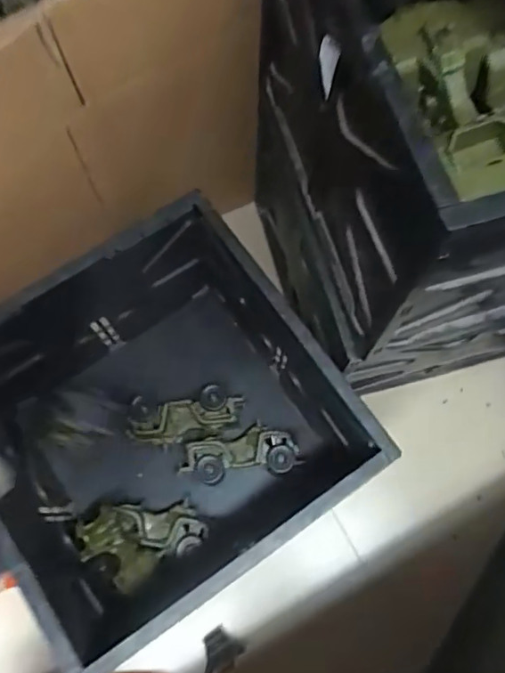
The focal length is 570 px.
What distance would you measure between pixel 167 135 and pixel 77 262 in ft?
0.735

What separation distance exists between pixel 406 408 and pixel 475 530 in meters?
0.227

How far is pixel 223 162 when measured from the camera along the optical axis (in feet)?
2.862

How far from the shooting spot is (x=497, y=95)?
454mm

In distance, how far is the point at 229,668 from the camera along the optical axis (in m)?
0.858

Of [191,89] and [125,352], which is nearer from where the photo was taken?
[191,89]

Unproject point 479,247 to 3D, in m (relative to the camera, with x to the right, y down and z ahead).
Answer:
(0.185, -0.073, 0.460)

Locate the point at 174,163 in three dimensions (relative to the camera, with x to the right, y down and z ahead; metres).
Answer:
(-0.118, -0.261, 0.855)

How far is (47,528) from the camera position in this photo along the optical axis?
823 millimetres

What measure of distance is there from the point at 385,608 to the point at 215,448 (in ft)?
1.225

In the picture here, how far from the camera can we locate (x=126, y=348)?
40.36 inches

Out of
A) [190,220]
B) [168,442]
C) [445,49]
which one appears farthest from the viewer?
[168,442]

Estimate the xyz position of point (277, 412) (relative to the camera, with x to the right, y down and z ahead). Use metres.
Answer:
(0.043, 0.131, 0.982)

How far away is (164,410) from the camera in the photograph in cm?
91.2

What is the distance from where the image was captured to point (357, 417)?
68.8cm

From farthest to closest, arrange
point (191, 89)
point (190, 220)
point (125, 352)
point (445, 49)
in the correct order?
point (125, 352)
point (190, 220)
point (191, 89)
point (445, 49)

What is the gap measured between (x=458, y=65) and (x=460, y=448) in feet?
2.417

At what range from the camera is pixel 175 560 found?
0.866 meters

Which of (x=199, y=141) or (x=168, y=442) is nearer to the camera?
(x=199, y=141)

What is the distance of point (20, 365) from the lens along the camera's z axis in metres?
0.880

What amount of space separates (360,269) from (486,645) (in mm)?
568

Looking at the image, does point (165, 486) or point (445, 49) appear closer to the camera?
point (445, 49)

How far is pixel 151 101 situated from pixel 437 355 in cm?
53.1
